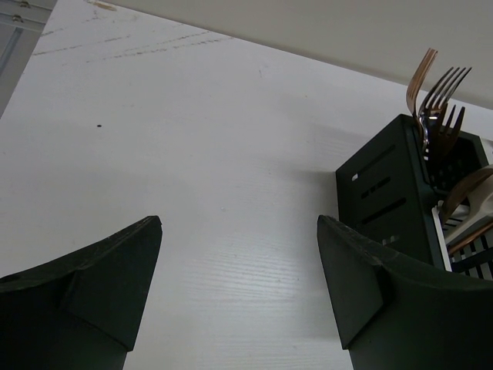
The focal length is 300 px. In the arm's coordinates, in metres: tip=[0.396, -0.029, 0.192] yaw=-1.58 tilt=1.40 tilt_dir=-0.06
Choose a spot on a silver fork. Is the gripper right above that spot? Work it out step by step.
Silver fork: pixel (445, 86)
Spot straight below the gripper: (190, 289)
Offset right in the image ≈ 0.204 m
Offset up in the image ≈ 0.163 m
Image right, in the arm's axes = (cos(yaw), sin(yaw)) = (cos(-1.58), sin(-1.58)) = (-0.009, -1.000)
Image up, in the arm's axes = (-sin(yaw), cos(yaw)) = (1.000, -0.009)
Move = offset right * image right + offset up * image up = 0.204 * (-0.009, -1.000) + 0.163 * (1.000, -0.009) = (0.161, -0.205) m
Goal = tip + move = (0.396, -0.029) + (0.161, -0.205) = (0.557, -0.234) m
Distance to move = sqrt(0.161^2 + (-0.205)^2) = 0.261 m
Lined up (within 0.02 m)? 0.261 >= 0.02, so no
